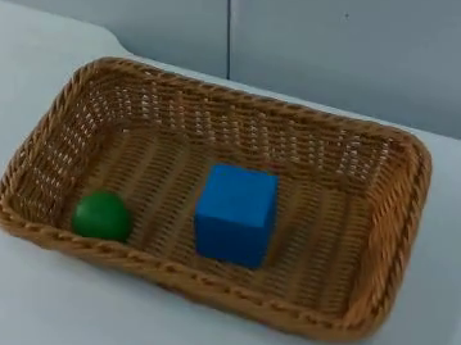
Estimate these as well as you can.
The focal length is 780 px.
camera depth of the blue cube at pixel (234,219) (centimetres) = 53.9
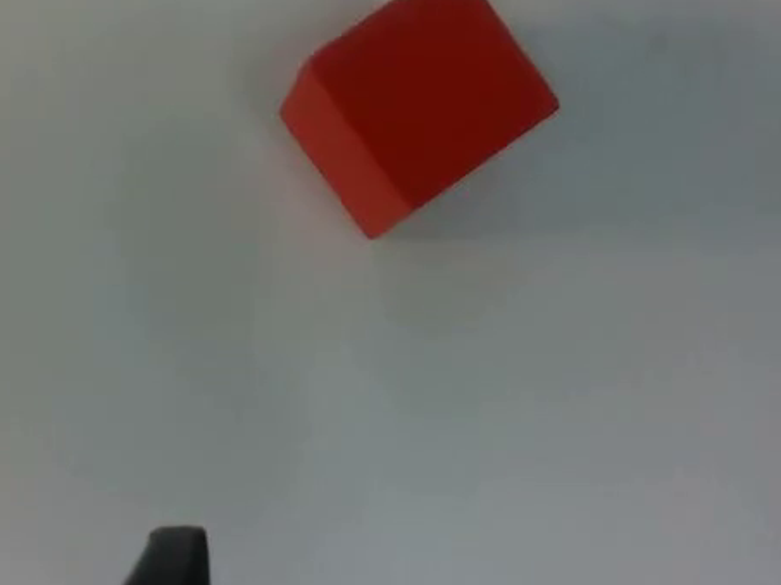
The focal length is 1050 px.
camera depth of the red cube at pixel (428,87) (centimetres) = 27.5
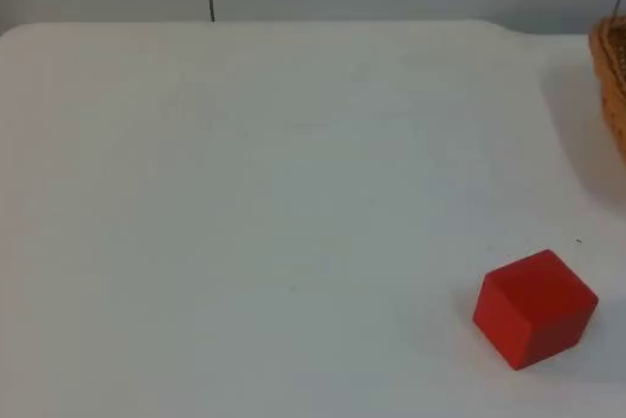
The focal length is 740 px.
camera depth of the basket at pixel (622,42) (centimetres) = 61.1
